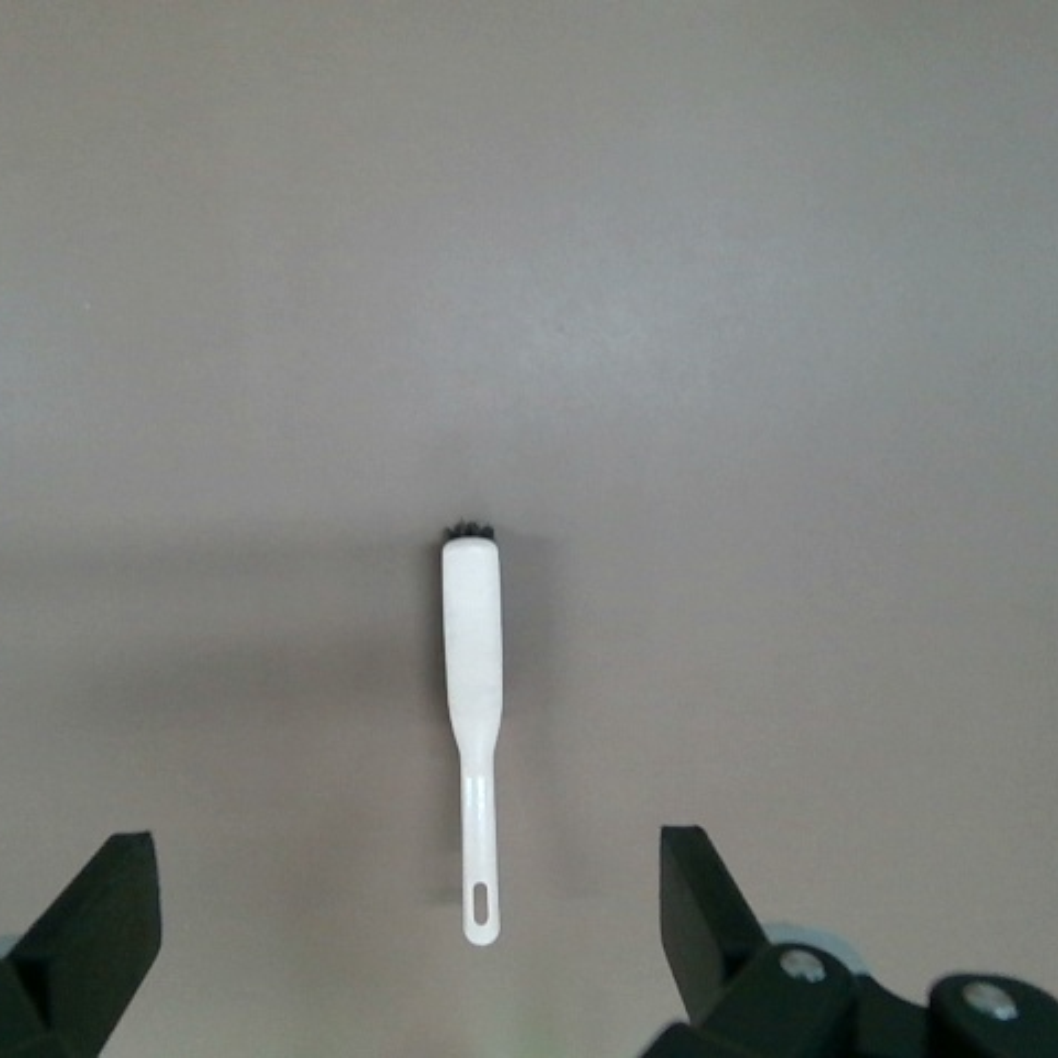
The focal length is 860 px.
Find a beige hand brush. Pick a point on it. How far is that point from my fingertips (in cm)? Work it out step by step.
Where the fingertips would meet: pixel (410, 843), depth ~ 16.4 cm
Beige hand brush: pixel (472, 660), depth ~ 58.3 cm
Ahead = object depth - fingertip depth = 58.3 - 16.4 = 41.9 cm
Right of the fingertips ~ 1.5 cm
Down from the fingertips ~ 2.7 cm
Total distance = sqrt(ahead**2 + right**2 + down**2) = sqrt(41.9**2 + 1.5**2 + 2.7**2) = 42.0 cm
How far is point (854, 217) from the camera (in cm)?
58.4
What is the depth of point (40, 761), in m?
0.65
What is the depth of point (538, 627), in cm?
63.0
